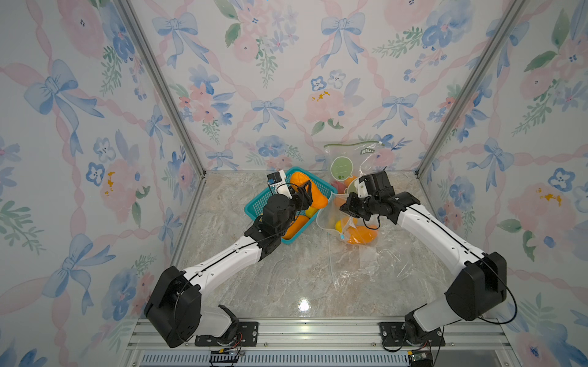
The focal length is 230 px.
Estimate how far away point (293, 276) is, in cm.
88.2
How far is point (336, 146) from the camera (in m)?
0.939
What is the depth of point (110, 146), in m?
0.649
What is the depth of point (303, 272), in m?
0.892
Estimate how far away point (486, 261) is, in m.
0.444
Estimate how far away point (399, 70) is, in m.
0.873
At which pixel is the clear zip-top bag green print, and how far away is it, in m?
(345, 161), 0.975 m
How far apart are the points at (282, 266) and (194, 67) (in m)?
0.831
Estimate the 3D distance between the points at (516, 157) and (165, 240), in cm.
129.7
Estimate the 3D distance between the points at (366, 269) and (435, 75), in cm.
79.5
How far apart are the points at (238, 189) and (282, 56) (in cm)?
63.2
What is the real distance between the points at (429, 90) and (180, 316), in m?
1.115
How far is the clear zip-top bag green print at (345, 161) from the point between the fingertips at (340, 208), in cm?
24.2
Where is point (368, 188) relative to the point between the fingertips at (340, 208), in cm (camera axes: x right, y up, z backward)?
5.4, 6.9, 16.3
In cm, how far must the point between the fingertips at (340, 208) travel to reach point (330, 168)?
20.9
